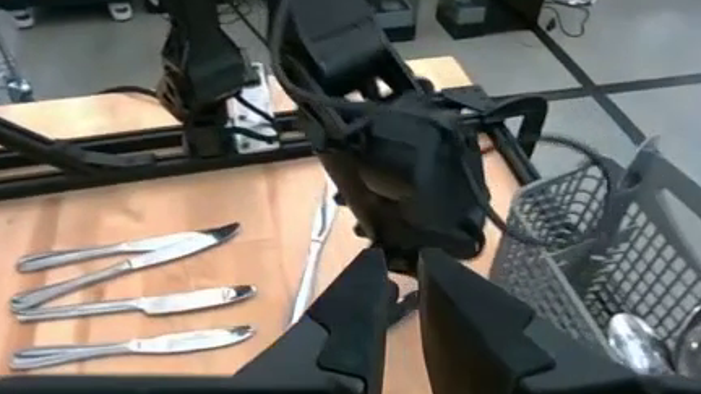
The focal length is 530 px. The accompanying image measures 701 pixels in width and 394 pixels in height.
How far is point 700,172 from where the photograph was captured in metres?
1.878

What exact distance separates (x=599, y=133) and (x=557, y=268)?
180.8 centimetres

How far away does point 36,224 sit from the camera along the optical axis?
0.592 metres

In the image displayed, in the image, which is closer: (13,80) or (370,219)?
(370,219)

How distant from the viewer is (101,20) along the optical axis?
8.219 ft

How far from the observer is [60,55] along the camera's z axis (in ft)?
7.476

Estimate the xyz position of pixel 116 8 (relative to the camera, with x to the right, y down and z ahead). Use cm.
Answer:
(-114.5, -92.0, 251.3)

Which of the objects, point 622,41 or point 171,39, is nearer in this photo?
point 171,39

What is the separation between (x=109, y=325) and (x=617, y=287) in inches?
18.77

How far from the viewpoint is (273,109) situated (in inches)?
27.98

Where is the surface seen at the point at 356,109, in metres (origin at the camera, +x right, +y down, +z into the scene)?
(0.004, -0.058, 0.341)

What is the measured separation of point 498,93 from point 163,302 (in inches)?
75.83

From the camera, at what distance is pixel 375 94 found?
1.268ft

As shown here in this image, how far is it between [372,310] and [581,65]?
2.565 m

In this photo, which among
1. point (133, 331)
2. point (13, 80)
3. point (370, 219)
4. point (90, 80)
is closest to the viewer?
point (370, 219)

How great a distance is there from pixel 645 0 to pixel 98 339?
317.3 centimetres

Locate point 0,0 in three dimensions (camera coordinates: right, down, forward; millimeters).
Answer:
(-1646, -925, 2412)

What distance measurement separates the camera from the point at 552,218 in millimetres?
487

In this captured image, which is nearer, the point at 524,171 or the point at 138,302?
the point at 138,302

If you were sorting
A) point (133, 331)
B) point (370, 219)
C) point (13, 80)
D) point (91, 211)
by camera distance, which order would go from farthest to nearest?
1. point (13, 80)
2. point (91, 211)
3. point (133, 331)
4. point (370, 219)

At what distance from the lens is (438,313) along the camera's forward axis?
0.089 meters

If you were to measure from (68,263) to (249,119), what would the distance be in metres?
0.268

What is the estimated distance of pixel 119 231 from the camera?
1.928ft
